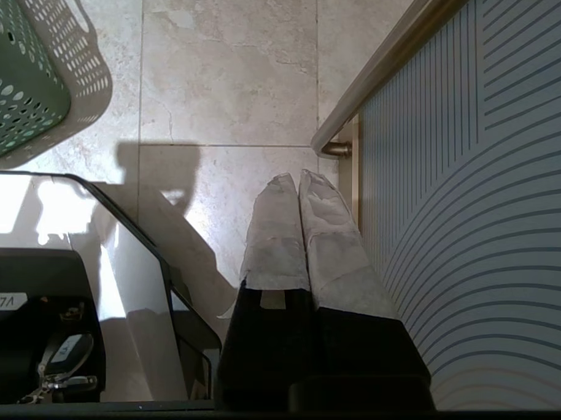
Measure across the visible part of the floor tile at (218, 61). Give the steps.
Real size ≈ 32.1 cm
Opposite edges: (143, 61), (315, 61)
Apparent size = 315 - 143 = 172 px
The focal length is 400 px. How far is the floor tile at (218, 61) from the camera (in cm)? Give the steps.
Distance from the camera = focal length × real size / apparent size = 400 × 32.1 / 172 = 74.7 cm
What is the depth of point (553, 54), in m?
0.23
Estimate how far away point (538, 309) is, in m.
0.24
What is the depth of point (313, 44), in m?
0.74
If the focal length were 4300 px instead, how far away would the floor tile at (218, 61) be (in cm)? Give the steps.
Distance from the camera = focal length × real size / apparent size = 4300 × 32.1 / 172 = 802.5 cm
